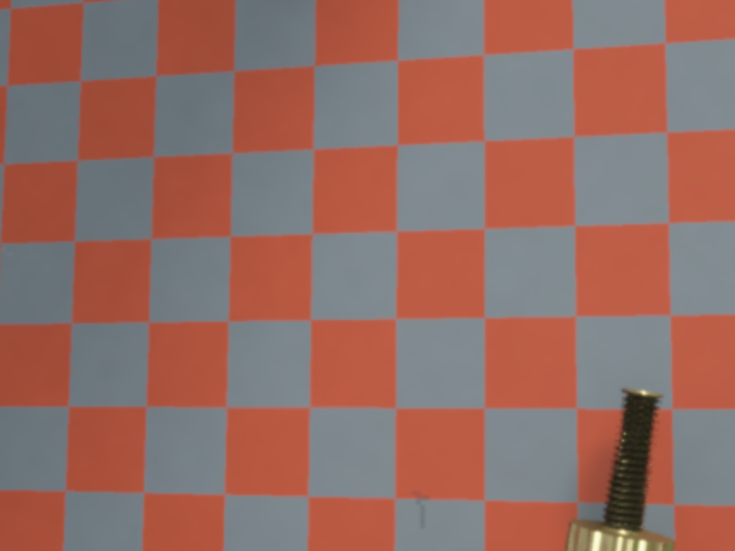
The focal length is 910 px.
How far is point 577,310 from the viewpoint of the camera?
111 mm

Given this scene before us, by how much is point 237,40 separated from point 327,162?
2.2 centimetres

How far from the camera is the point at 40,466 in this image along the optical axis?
12.5 centimetres

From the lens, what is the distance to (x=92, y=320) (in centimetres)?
12.6

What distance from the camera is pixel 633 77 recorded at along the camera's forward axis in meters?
0.113

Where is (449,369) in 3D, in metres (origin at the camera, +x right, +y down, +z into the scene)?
(0.010, 0.012, 0.114)

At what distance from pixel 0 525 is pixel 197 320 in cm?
3.9

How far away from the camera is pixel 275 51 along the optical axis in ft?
0.412

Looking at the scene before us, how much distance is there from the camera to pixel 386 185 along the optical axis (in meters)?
0.119

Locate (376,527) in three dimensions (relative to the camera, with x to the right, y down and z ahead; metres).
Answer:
(0.001, 0.032, 0.113)

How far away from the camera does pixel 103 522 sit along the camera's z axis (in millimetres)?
122

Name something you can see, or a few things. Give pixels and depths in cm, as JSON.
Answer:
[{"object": "bolt", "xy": [622, 527], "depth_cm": 9.8}]

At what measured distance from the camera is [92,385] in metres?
0.125
